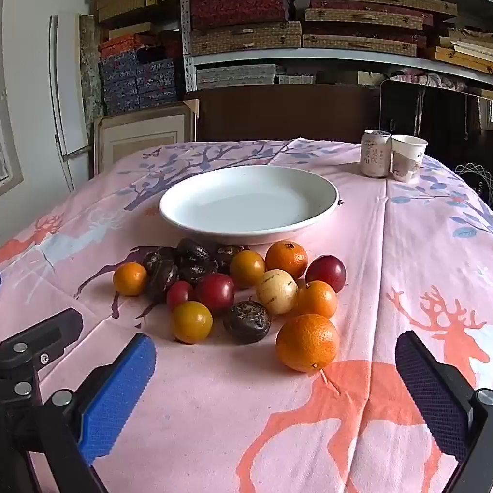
With fake shallow focus locked on the nearest part of the scene, which of the orange seen at <308, 339> or the white paper cup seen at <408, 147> would look softer?
a) the white paper cup
b) the orange
Answer: a
From the camera's view, can you rule out the orange seen at <308, 339> being to the left of the white paper cup?
a) yes
b) no
Answer: b
Which way, right or left, is the correct direction to pan the camera to centre the white paper cup?
a) left
b) right
Answer: b
Considering only the white paper cup and the orange seen at <308, 339>, is the white paper cup in the background or the foreground?
a) the foreground
b) the background
Answer: b
